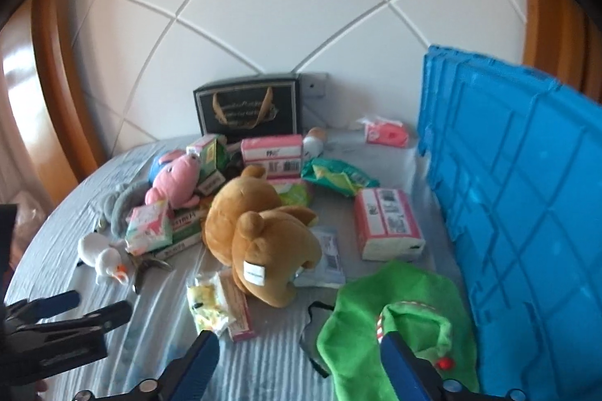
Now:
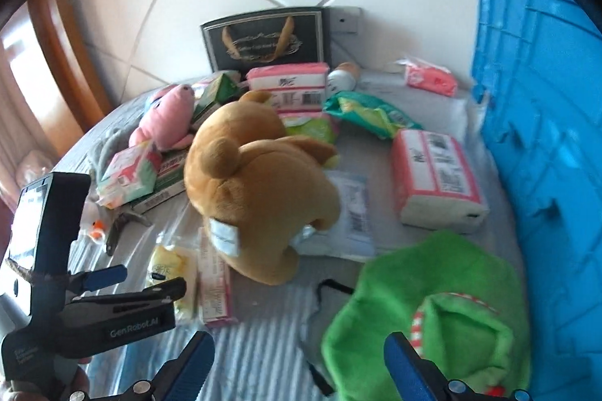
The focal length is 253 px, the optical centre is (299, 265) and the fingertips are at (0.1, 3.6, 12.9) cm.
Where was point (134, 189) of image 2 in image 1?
[158, 240]
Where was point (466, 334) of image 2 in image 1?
[415, 326]
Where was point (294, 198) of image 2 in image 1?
[295, 248]
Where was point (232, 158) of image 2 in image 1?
[259, 225]
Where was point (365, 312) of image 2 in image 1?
[344, 319]
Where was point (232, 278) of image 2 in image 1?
[248, 305]
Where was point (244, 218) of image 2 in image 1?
[267, 262]
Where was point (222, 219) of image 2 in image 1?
[253, 262]
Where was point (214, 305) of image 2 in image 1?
[239, 323]
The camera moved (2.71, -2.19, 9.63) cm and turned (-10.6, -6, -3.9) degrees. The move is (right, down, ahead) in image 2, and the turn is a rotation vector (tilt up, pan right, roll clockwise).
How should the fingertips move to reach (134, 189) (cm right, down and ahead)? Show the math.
Match in image 1: (158, 240)
Lens distortion: too large to triangulate
Depth by eye ≈ 24.2 cm
Right of the camera ≈ -19.5 cm
Down from the camera ≈ -8.9 cm
Offset = (right, down, depth) − fingertips = (-19.5, -8.9, 24.2) − (0.1, 3.6, 12.9) = (-19.6, -12.5, 11.3) cm
Would the fingertips close on that exact spot? no
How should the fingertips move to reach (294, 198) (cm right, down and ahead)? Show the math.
Match in image 1: (295, 248)
Lens distortion: small
With the camera's turn undone = (295, 248) rotated by (10.6, 6, 3.9) degrees = (325, 200)
Disparity in x = 325 − 294 = 31 px
Pixels from centre = 325 − 299 = 26 px
Depth = (focal length × move right − pixels from centre × move ahead) ÷ disparity = (253 × 2.71 − 26 × 9.63) ÷ 31 = (685.63 − 250.38) ÷ 31 = 435.25 ÷ 31 = 14.0 cm
Right of the camera = (x − centre x) × depth ÷ focal length = (294 − 299) × 14.0 ÷ 253 = -0.3 cm
Down from the camera = (y − centre y) × depth ÷ focal length = (198 − 265) × 14.0 ÷ 253 = -3.7 cm
Offset = (right, down, depth) − fingertips = (-0.3, -3.7, 14.0) − (0.1, 3.6, 12.9) = (-0.4, -7.3, 1.1) cm
Would the fingertips close on that exact spot? no
